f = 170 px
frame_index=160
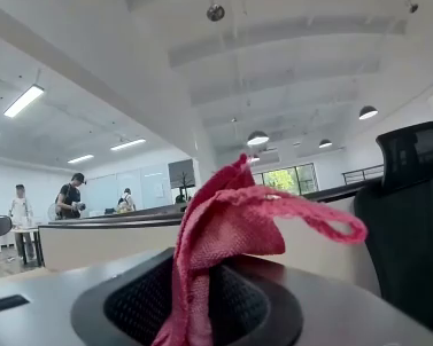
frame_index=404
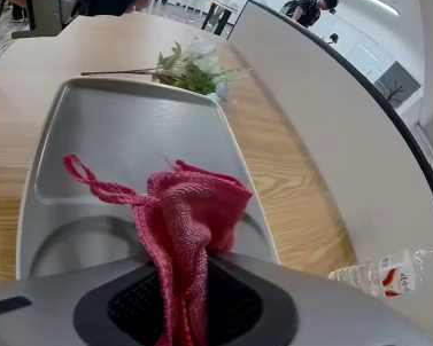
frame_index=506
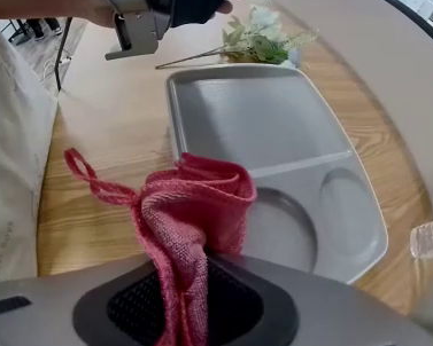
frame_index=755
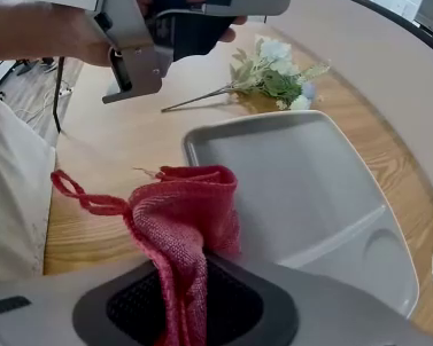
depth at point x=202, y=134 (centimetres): 18
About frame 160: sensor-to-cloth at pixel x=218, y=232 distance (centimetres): 9
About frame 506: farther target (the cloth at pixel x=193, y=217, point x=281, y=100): point x=281, y=100
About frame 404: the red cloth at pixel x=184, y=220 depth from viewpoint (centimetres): 9
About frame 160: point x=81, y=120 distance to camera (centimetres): 338
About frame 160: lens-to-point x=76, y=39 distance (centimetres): 86
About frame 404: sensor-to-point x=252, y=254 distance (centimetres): 15
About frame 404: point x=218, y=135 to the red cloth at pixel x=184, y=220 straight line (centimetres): 14
